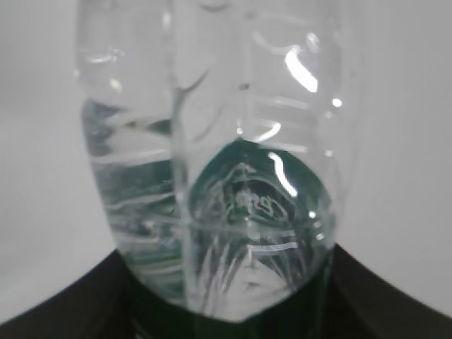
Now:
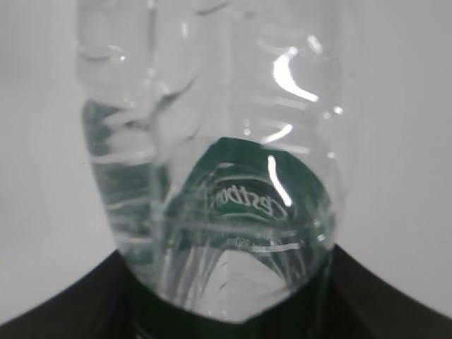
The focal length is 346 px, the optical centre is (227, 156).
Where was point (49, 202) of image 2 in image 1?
[67, 210]
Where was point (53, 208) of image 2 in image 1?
[72, 216]
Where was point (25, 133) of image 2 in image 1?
[39, 144]
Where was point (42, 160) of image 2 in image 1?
[57, 170]
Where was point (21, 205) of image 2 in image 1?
[40, 215]
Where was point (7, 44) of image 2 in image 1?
[14, 60]
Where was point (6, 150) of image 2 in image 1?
[21, 162]
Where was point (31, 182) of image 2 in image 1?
[48, 192]
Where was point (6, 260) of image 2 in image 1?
[29, 269]
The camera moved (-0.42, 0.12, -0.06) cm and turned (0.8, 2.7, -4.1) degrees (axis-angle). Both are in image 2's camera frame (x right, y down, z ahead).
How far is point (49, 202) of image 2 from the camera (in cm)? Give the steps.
Match in image 1: (67, 210)
Lens distortion: small
With the camera's turn undone = (67, 210) rotated by (-0.8, -2.7, 4.1) degrees = (43, 204)
Shift in x = 43 − 49 = -6 px, too small to triangulate
Estimated depth ≈ 24.5 cm
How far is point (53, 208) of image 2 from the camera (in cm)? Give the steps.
Match in image 1: (72, 216)
Lens distortion: small
With the camera's turn undone = (72, 216) rotated by (-0.8, -2.7, 4.1) degrees = (47, 210)
Shift in x = 47 − 53 = -6 px, too small to triangulate
Estimated depth ≈ 25.0 cm
